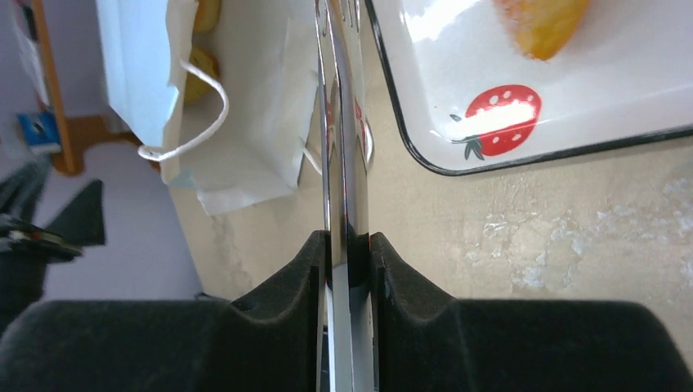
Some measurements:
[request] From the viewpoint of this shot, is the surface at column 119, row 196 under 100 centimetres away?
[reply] yes
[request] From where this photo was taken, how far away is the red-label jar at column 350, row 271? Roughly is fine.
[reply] no red-label jar visible
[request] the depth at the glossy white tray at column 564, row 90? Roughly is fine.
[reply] 21 centimetres
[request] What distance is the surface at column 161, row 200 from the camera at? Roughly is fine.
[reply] 76 centimetres
